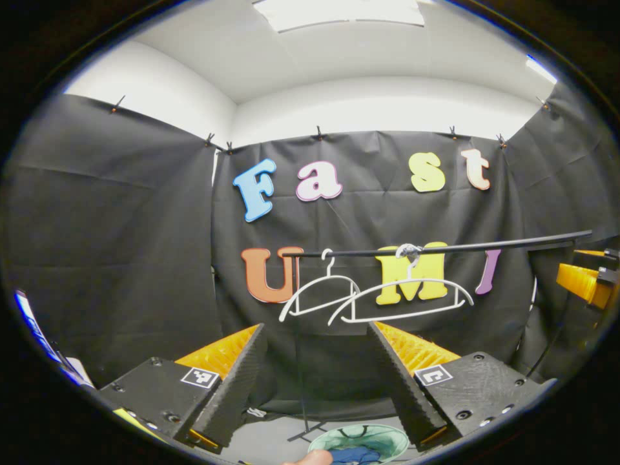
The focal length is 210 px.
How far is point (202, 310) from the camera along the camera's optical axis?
2.503 feet

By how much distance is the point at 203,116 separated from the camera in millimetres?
1651

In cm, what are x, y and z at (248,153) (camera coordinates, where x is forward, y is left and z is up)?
(109.7, 36.6, 52.9)

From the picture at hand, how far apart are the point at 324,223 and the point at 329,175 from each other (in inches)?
10.77

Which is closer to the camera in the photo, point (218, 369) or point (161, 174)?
point (218, 369)

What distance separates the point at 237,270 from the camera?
0.94 metres

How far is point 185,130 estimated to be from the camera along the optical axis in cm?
82.1

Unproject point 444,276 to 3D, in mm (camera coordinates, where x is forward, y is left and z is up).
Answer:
(772, -609, -223)

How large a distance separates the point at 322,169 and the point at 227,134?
5.764 feet

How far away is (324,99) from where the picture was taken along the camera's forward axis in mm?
1829

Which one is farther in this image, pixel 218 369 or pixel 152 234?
pixel 152 234

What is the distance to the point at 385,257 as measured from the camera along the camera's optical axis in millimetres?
831

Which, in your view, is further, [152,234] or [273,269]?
[273,269]

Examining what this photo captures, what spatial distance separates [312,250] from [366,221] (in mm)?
276

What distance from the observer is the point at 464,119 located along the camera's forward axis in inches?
56.50

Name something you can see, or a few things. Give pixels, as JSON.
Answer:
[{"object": "hamper", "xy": [386, 437]}]

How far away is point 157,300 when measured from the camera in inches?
22.81

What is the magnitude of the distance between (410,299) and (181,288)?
3.211 feet
